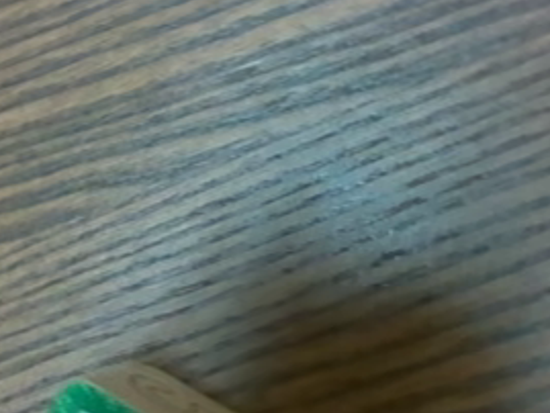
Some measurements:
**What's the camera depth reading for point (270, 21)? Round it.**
12 centimetres.

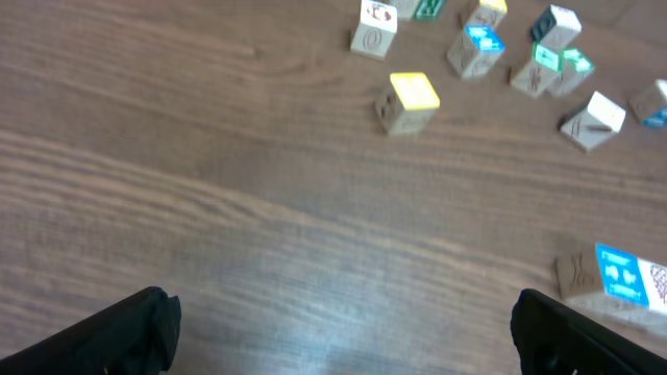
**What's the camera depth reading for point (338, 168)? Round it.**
22 centimetres.

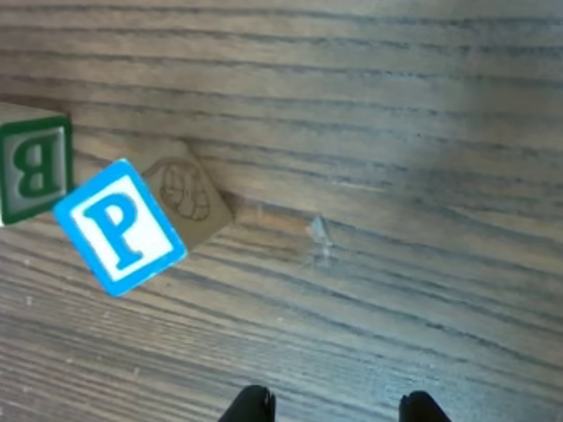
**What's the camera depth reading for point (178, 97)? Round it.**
17 centimetres.

